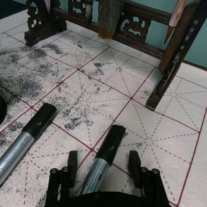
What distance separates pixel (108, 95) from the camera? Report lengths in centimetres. 25.3
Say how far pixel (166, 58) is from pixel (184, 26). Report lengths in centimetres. 4.4
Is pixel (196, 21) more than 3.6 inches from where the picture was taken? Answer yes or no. yes
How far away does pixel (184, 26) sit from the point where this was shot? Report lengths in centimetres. 19.8
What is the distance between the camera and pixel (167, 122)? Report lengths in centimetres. 23.2
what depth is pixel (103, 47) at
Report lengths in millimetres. 341
